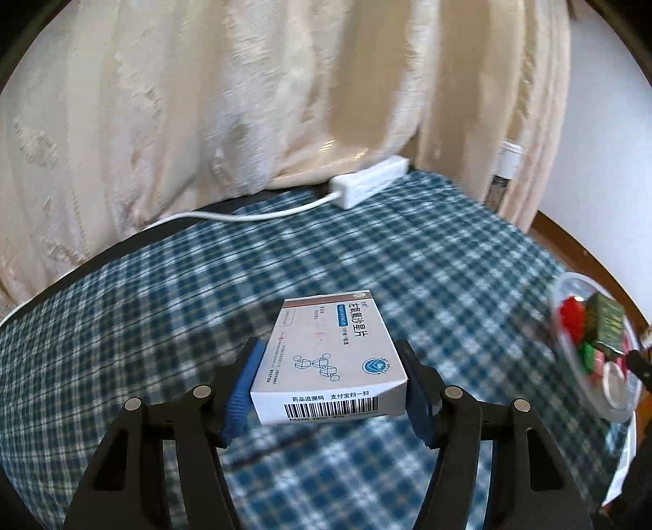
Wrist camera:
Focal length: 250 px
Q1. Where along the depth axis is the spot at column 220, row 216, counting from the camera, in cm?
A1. It's roughly 32.0 cm from the lens.

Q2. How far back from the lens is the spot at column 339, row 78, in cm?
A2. The spot at column 339, row 78 sits about 31.1 cm away.

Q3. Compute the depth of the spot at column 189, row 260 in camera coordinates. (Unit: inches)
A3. Close to 10.8 in.

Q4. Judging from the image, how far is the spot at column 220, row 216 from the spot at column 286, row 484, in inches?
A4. Estimated: 12.6 in.

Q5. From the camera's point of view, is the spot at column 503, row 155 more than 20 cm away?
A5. yes

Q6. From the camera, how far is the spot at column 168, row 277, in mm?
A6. Maybe 252 mm.

